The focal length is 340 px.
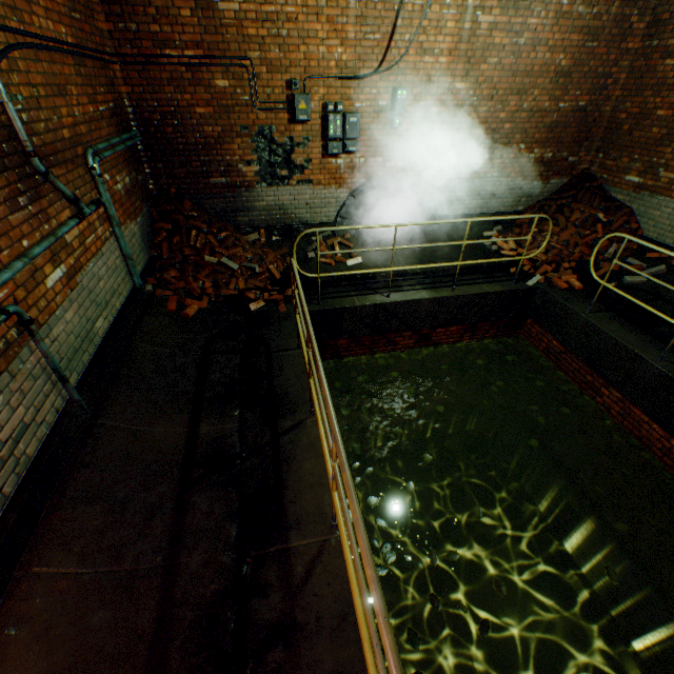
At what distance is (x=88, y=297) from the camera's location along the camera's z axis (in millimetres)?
3639

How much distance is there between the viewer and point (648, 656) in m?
5.26

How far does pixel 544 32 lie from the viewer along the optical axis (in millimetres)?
6020

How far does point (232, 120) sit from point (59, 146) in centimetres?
317

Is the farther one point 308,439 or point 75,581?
point 308,439

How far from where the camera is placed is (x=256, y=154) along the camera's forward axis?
620 cm

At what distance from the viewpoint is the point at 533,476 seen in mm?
7316

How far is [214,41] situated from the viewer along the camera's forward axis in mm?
5199

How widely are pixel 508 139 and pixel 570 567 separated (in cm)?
851

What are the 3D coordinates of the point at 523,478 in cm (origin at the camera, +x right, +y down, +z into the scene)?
(423, 320, 762)

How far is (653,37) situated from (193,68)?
8.16 m

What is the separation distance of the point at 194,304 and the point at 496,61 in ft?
22.6

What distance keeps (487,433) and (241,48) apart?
9589mm

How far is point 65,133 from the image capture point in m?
3.57

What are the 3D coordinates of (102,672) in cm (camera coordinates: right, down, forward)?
(-139, 199, 200)

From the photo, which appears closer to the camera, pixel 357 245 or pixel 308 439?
pixel 308 439

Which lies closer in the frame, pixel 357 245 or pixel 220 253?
pixel 220 253

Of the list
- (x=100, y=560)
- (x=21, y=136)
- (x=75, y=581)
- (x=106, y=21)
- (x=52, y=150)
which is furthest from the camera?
(x=106, y=21)

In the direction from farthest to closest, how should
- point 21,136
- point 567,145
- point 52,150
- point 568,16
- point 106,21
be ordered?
point 567,145, point 568,16, point 106,21, point 52,150, point 21,136

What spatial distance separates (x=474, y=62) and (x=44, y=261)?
731 centimetres

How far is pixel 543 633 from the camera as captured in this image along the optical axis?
602 centimetres

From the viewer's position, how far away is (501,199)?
25.4 feet

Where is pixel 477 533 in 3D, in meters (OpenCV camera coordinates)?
(3.11, 4.35, 7.46)
